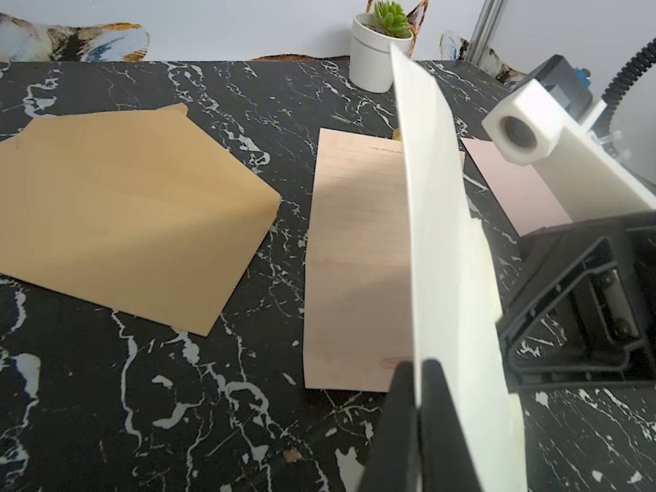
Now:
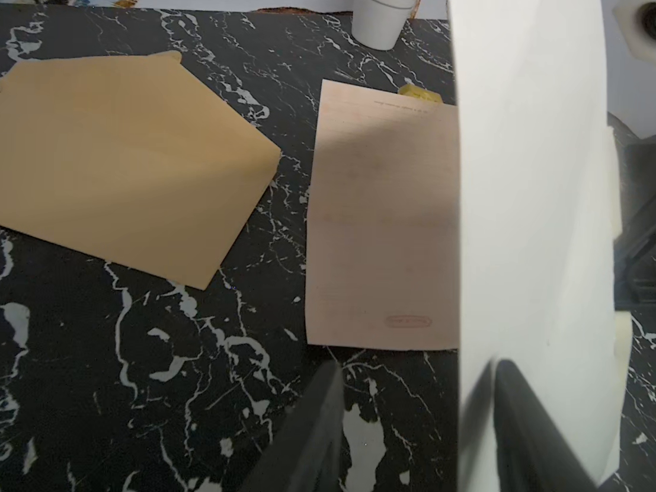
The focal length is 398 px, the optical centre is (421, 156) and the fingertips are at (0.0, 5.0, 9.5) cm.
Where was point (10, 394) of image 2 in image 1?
[20, 444]
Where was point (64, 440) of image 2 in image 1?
[71, 490]
